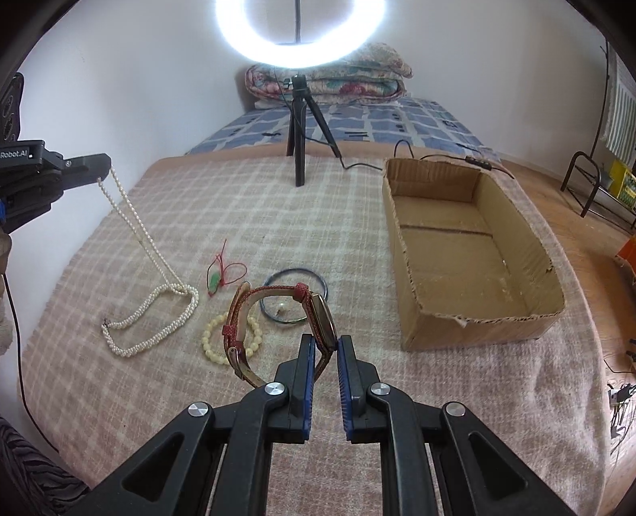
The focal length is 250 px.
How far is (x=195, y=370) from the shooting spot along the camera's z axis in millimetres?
198

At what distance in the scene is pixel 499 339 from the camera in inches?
6.48

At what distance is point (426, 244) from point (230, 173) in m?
0.40

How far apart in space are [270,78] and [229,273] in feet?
3.48

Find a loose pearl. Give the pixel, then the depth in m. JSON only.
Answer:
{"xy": [282, 307], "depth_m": 0.243}

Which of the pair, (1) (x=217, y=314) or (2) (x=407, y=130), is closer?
(1) (x=217, y=314)

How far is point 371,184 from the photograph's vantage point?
15.67 inches

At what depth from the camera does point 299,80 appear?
345mm

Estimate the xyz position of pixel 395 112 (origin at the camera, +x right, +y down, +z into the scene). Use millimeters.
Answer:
(314, -607, 859)

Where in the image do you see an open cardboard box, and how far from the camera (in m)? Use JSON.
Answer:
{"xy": [472, 253], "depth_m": 0.268}

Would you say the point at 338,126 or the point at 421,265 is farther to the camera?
the point at 338,126

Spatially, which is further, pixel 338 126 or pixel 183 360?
pixel 338 126

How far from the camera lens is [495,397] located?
15.3cm

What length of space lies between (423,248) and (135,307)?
1.220 feet

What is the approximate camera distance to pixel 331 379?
0.19 meters

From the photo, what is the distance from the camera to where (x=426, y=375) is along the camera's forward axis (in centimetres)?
18.2

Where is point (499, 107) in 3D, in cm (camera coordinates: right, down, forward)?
(118.5, -103.4, 107.9)

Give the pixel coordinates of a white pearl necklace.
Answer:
[152,253]

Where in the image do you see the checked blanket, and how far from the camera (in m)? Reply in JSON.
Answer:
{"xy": [223, 197], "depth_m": 0.409}

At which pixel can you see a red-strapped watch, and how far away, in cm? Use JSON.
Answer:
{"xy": [319, 317], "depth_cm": 11.3}

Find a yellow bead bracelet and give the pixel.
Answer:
[208,349]

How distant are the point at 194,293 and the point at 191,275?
0.04 m

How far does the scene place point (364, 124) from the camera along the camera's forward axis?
2.393ft
